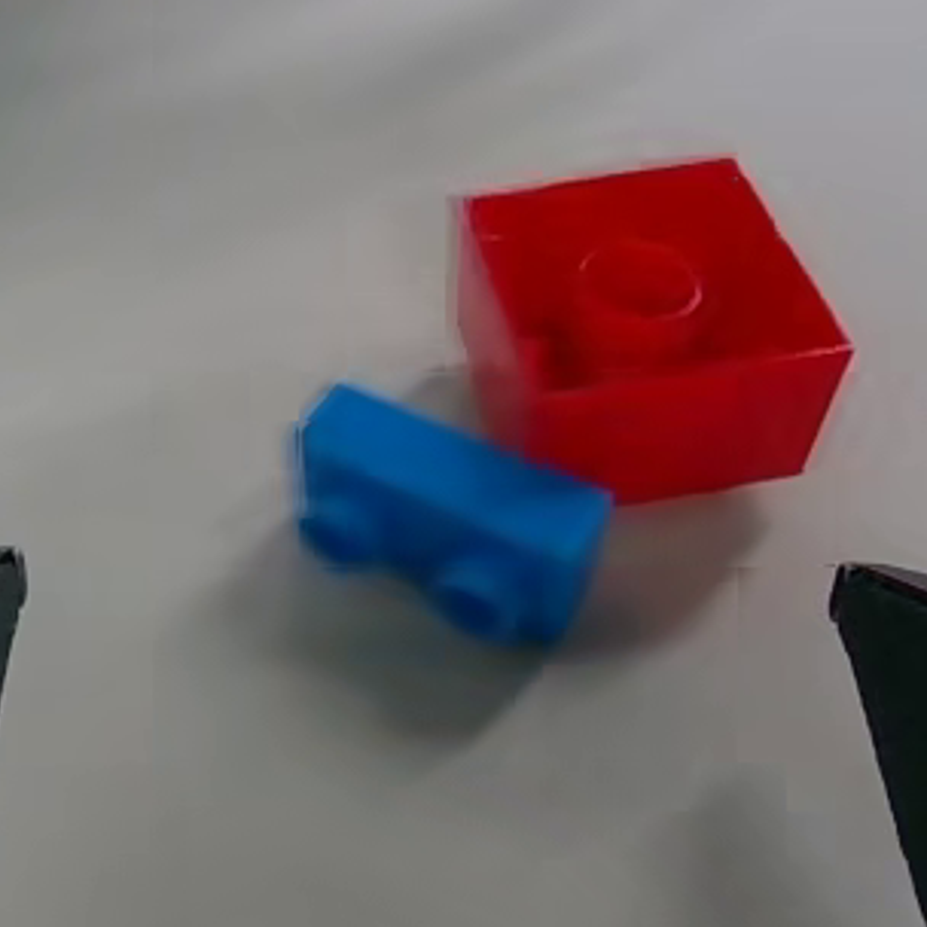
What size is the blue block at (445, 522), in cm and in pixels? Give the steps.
Real size ~ 3.2 cm
Opposite edges: (297, 458), (588, 585)
Size in pixels = sqrt((588 - 297)**2 + (585 - 458)**2) = 318 px
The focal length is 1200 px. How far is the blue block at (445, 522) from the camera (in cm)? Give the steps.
Depth = focal length * real size / size in pixels = 1200 * 3.2 / 318 = 12.1 cm
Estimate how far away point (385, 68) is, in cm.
18.2
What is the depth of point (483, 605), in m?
0.122
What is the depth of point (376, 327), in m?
0.149
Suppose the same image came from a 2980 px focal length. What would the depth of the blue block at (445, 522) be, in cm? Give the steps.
Depth = focal length * real size / size in pixels = 2980 * 3.2 / 318 = 30.0 cm
